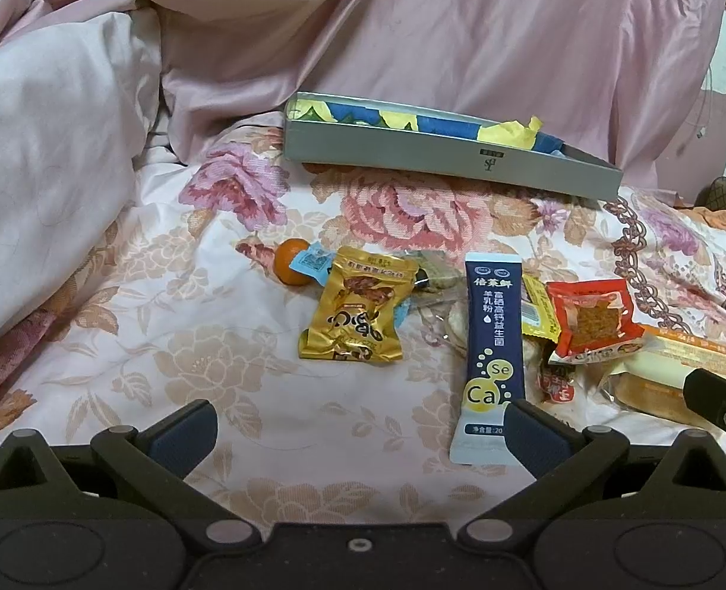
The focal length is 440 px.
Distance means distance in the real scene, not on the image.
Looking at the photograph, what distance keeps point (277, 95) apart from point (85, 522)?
0.58m

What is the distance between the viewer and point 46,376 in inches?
8.04

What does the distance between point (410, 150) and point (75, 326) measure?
29.9 cm

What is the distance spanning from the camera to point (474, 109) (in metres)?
0.66

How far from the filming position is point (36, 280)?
201 mm

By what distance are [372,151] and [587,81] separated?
1.898ft

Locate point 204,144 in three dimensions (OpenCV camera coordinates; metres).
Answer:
(-0.191, -0.182, 0.494)

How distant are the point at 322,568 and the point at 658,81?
36.54 inches

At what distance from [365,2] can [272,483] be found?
2.210 feet

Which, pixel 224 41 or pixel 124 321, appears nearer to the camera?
pixel 124 321

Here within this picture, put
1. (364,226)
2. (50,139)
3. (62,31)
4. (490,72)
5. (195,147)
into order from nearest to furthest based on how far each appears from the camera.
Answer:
(50,139)
(62,31)
(364,226)
(195,147)
(490,72)

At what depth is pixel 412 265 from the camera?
335mm

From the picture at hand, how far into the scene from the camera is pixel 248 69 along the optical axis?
0.49m

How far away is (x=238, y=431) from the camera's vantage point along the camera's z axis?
0.719ft

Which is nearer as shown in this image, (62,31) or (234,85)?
(62,31)

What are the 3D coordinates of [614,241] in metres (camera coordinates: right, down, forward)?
(0.281, -0.060, 0.440)

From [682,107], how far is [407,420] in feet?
2.86

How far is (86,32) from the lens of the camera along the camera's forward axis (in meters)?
0.27

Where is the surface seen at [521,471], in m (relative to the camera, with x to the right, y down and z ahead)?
(0.087, 0.097, 0.219)

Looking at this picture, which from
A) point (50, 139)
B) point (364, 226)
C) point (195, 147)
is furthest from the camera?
point (195, 147)

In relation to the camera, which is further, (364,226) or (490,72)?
(490,72)

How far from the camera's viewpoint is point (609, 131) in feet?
2.48

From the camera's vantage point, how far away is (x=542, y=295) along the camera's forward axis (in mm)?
354
